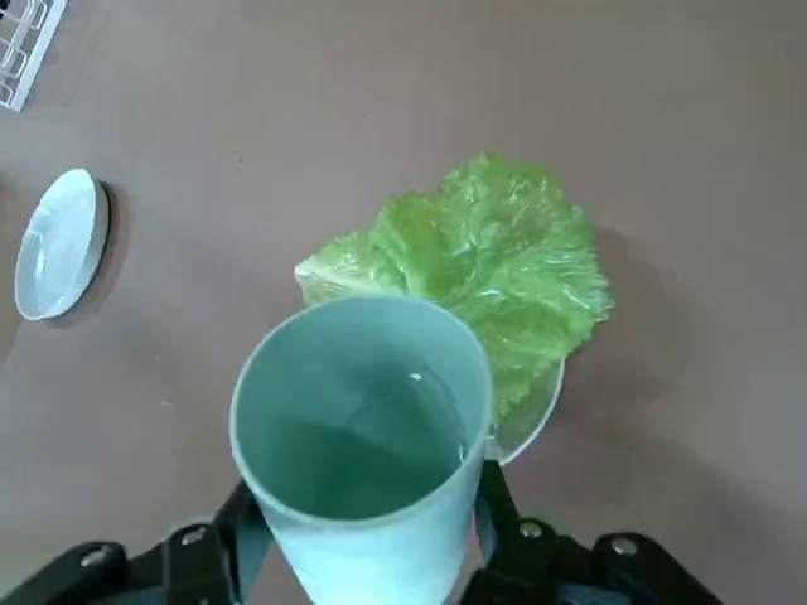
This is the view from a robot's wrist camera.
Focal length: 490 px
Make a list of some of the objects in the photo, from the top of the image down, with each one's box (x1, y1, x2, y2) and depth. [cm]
1. green lettuce leaf: [295, 154, 614, 418], 22.2 cm
2. white bowl: [15, 169, 108, 320], 58.0 cm

